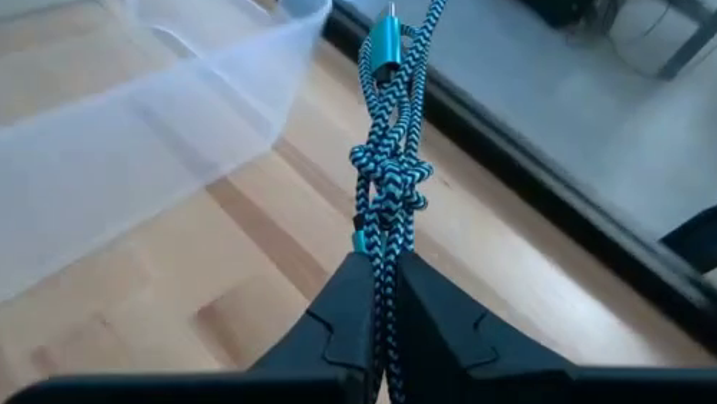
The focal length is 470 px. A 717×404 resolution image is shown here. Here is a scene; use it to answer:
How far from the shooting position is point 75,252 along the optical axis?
0.574ft

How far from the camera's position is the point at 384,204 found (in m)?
0.112

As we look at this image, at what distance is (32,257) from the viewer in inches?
6.19

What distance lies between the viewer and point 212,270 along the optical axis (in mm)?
195

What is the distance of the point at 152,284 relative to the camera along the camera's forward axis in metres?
0.184

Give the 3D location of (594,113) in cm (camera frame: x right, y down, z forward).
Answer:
(103.5, -38.7, 206.0)

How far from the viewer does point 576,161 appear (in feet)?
5.970

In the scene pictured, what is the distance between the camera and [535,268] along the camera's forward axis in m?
0.250

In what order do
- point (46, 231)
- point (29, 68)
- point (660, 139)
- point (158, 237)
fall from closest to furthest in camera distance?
point (46, 231), point (158, 237), point (29, 68), point (660, 139)

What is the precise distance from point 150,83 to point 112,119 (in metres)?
0.016

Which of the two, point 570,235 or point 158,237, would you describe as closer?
point 158,237

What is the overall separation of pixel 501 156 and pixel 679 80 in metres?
2.826

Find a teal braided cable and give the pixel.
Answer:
[388,176]

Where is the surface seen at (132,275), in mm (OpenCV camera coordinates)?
(-91, 30, 184)

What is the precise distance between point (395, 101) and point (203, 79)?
0.071 meters

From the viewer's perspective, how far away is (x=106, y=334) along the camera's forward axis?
0.552 feet

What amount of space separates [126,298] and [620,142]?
2190mm

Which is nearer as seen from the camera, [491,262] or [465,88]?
[491,262]
